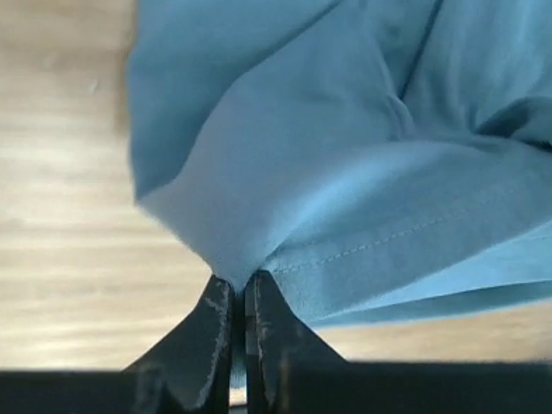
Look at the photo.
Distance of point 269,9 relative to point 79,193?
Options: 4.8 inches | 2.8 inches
4.8 inches
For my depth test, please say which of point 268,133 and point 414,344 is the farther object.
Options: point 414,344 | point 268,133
point 414,344
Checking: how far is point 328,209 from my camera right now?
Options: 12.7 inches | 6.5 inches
6.5 inches
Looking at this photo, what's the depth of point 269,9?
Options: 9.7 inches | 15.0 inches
9.7 inches
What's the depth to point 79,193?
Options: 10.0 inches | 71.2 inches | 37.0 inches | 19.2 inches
10.0 inches
